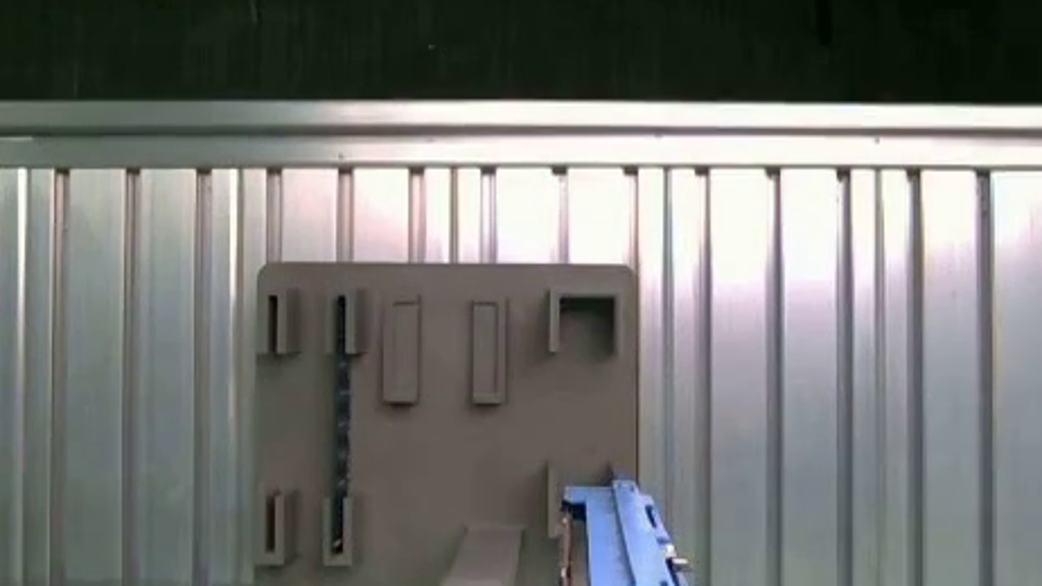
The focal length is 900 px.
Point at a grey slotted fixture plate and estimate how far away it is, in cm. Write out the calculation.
Pixel: (434, 400)
Edge pixels: (257, 464), (631, 468)
Apparent size = √((631 - 257)² + (468 - 464)²) = 374 px
Actual size ≈ 20.3 cm
Distance = focal length · actual size / apparent size = 900 · 20.3 / 374 = 48.9 cm
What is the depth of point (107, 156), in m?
0.491
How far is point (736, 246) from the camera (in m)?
0.498
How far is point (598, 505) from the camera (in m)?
0.234
